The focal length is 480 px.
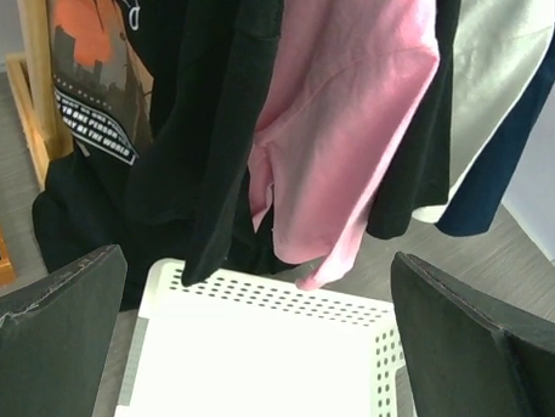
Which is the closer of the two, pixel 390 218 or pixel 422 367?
pixel 422 367

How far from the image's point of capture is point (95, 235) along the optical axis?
1.568 ft

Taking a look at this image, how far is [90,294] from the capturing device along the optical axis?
0.391ft

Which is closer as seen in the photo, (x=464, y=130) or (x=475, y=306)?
(x=475, y=306)

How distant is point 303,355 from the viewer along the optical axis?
1.829 feet

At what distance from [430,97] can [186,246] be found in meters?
0.292

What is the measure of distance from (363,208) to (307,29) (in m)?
0.126

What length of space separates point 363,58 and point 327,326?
0.382 meters

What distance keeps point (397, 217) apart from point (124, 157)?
11.43 inches

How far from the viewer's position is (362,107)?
0.941 feet

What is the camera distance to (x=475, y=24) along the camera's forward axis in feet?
1.173

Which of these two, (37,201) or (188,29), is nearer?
(188,29)

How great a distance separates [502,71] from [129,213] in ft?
1.021

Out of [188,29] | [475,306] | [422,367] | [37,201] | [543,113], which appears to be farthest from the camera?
[543,113]

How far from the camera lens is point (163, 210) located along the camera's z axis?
367 mm

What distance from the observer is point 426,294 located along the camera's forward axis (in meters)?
0.118

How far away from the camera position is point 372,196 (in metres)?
0.315

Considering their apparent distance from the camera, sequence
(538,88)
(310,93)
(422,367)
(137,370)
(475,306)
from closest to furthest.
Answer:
(475,306) < (422,367) < (310,93) < (538,88) < (137,370)

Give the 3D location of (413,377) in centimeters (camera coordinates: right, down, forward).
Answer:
(3.6, 4.5, 12.8)

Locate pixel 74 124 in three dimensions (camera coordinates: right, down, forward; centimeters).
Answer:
(-20.3, -8.4, 46.8)

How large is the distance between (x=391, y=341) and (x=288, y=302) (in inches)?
5.11

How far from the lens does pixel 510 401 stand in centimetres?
8.0

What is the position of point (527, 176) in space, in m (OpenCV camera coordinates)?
(0.430, -0.054, 0.826)
